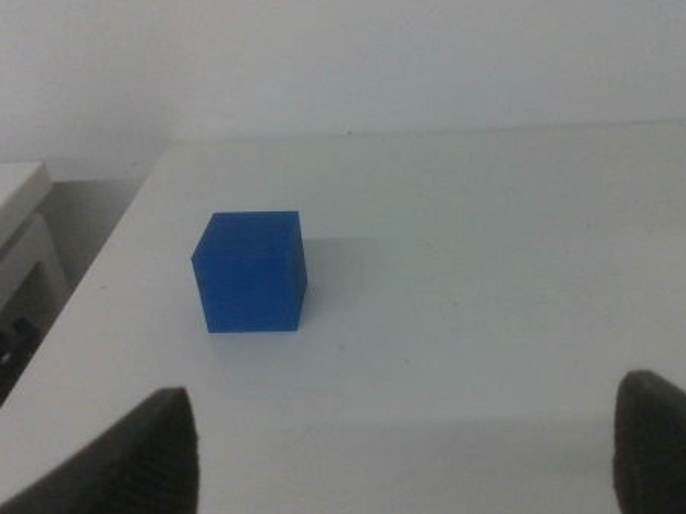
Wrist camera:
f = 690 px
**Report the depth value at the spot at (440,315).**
~39.6 centimetres

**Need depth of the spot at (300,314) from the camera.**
~40.6 centimetres

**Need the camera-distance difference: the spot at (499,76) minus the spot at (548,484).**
~30.4 centimetres

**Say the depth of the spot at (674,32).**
~56.6 centimetres

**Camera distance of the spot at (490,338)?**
~37.5 centimetres

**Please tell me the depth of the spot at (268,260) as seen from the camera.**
~36.7 centimetres

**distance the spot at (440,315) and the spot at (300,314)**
~8.2 centimetres

